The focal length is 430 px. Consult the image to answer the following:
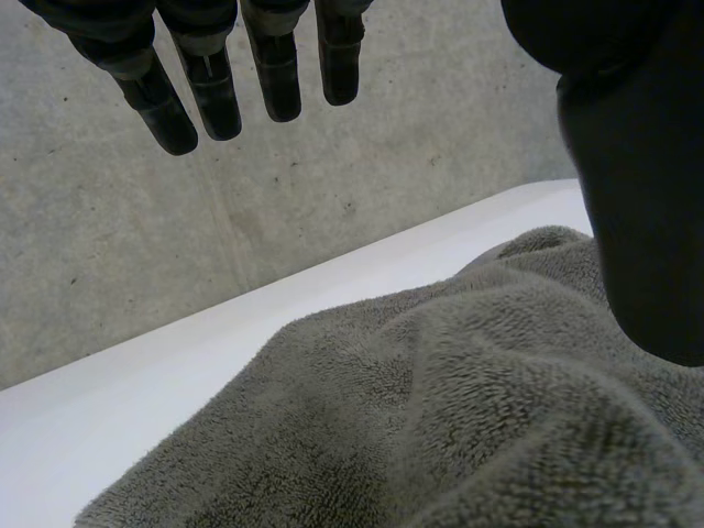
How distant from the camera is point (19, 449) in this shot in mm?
355

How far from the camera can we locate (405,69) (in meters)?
0.774

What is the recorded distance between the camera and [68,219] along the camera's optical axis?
0.546 metres

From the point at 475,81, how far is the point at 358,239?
0.411 m

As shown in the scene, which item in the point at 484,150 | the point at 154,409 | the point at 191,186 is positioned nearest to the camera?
the point at 154,409

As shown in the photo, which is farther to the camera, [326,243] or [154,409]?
[326,243]

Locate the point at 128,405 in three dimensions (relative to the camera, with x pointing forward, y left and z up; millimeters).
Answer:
(380, 199, -122)

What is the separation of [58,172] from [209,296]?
0.248 m

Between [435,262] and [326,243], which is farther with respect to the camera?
[326,243]

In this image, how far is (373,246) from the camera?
741mm

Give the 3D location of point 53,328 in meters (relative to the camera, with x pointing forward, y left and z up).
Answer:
(0.547, 0.383, -0.078)

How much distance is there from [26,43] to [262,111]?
0.953 ft

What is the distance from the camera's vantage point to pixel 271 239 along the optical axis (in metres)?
0.680

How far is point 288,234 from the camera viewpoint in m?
0.694

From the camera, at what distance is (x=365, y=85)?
0.736 metres

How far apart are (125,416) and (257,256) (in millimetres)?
346

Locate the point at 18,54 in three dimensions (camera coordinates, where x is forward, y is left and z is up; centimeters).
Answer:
(50.6, 39.5, 25.2)

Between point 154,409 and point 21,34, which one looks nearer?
point 154,409

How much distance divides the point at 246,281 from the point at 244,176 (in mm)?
159

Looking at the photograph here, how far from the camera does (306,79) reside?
0.683 meters

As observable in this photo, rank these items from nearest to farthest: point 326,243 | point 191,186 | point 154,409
point 154,409 < point 191,186 < point 326,243

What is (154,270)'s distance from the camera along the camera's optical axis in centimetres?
60.1

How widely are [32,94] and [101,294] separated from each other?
0.257 meters
